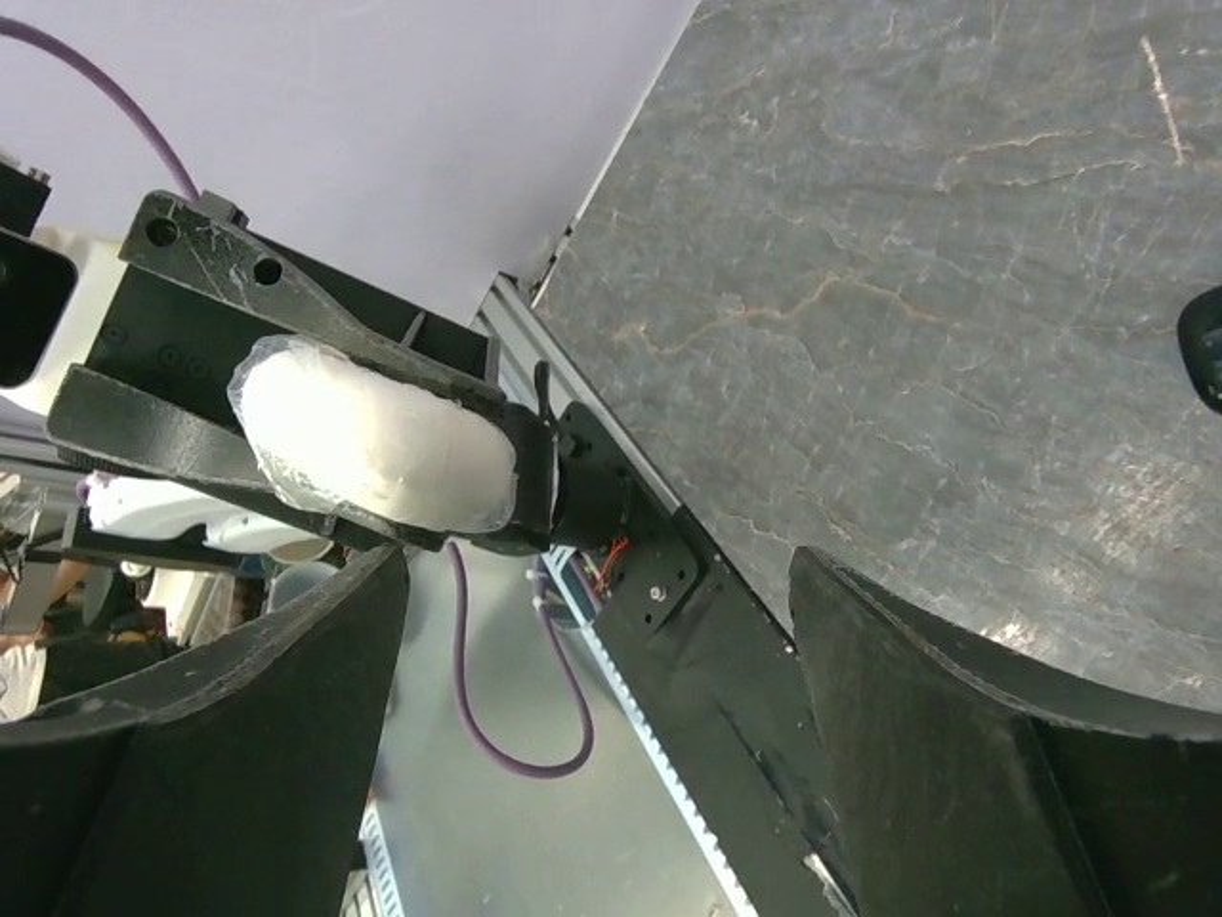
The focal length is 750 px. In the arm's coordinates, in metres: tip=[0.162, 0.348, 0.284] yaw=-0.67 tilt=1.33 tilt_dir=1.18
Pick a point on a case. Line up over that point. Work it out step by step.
Case: at (373, 440)
Where the gripper would land: (1063, 643)
Gap right in the picture ~ -0.009 m
Gap up in the picture ~ 0.017 m
Picture right, in the arm's axes = (cos(yaw), sin(yaw)) = (cos(-0.67), sin(-0.67)) = (0.784, -0.621)
Picture up, in the arm's axes = (-sin(yaw), cos(yaw)) = (0.621, 0.784)
Move = gap right * picture right + gap up * picture up = -0.009 * (0.784, -0.621) + 0.017 * (0.621, 0.784) = (0.004, 0.019) m
Target = tip + move = (0.162, 0.348) + (0.004, 0.019) = (0.166, 0.367) m
Distance to move = sqrt(0.004**2 + 0.019**2) = 0.019 m
Lined up already (within 0.02 m)? 0.019 < 0.02, so yes
